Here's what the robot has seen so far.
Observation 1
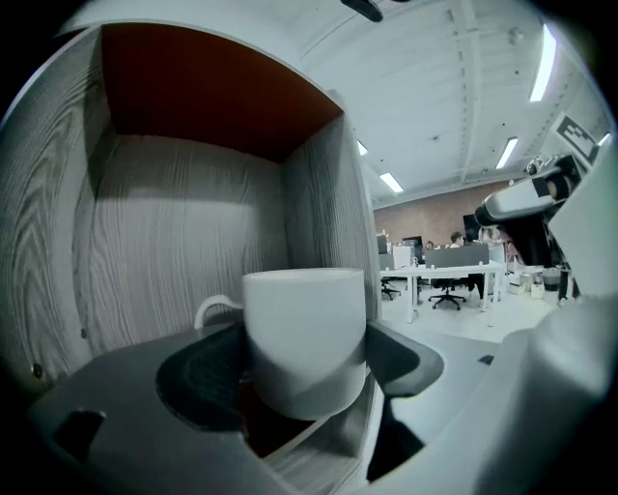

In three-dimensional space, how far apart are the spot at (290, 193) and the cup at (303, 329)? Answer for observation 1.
18.7 centimeters
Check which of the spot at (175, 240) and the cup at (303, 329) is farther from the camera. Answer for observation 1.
the spot at (175, 240)
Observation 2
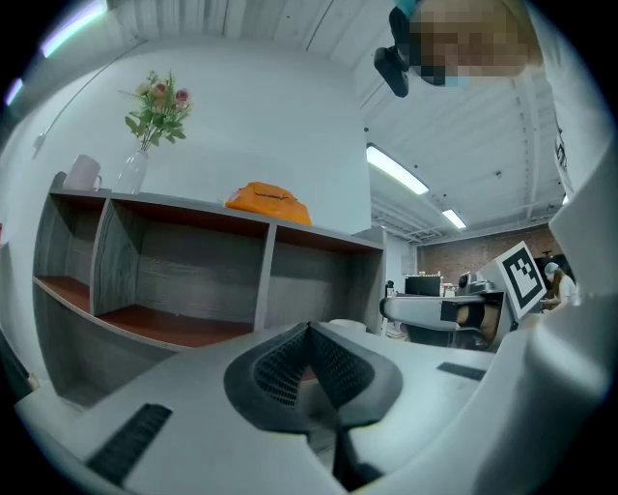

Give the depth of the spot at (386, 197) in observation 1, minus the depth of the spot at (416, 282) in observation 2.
273.7 centimeters
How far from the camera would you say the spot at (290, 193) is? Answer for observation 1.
21.0 centimeters
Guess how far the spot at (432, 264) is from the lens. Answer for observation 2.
431.0 centimeters
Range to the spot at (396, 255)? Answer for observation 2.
458.9 centimeters
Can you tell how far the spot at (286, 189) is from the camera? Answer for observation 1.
21.7 centimeters
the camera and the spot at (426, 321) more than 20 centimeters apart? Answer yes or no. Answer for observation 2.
no
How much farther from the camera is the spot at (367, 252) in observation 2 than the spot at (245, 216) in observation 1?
18.7 centimeters
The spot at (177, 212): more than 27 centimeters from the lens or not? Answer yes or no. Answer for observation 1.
no
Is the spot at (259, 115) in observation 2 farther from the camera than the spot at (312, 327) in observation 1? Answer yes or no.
yes
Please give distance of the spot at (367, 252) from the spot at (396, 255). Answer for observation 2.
508.9 centimeters
